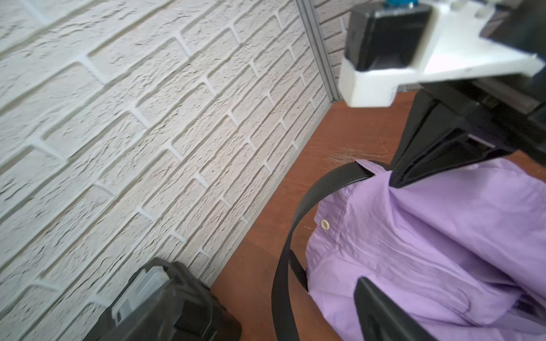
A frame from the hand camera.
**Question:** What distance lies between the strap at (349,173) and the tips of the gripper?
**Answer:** 17.8cm

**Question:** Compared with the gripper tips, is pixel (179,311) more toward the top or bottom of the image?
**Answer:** bottom

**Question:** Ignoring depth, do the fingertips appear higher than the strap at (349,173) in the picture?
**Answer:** no

